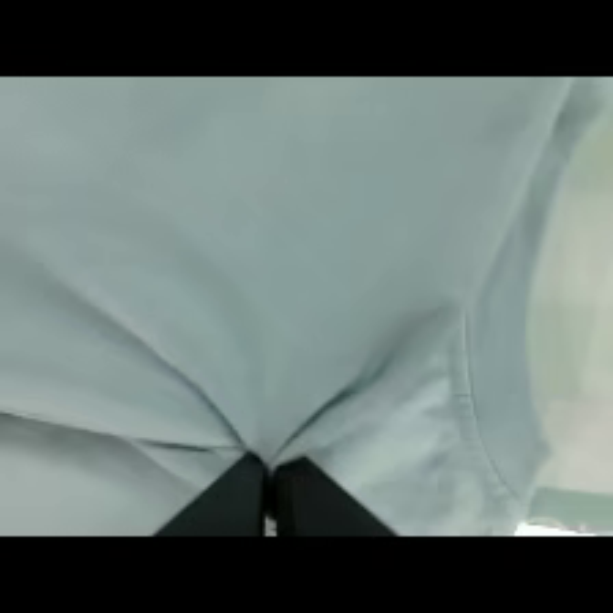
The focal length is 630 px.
Which is closer: pixel (556, 285), pixel (277, 452)? Answer: pixel (277, 452)
Pixel (540, 225) — depth? [centimeters] Round it. Answer: about 23 cm
Give me the depth of pixel (559, 203). [centimeters] Round it. Answer: about 22 cm
What's the straight distance from pixel (606, 400) over to pixel (559, 203)? [centimeters] Round it. Answer: about 8 cm
How far does pixel (551, 436) lie from the point of view of this shot? [centimeters] Round it. Answer: about 26 cm
How far away from the viewer does pixel (548, 264) sit? [centimeters] Round it. Answer: about 23 cm
Distance of pixel (277, 452) relative to pixel (551, 436)? [centimeters] Round it. Answer: about 13 cm
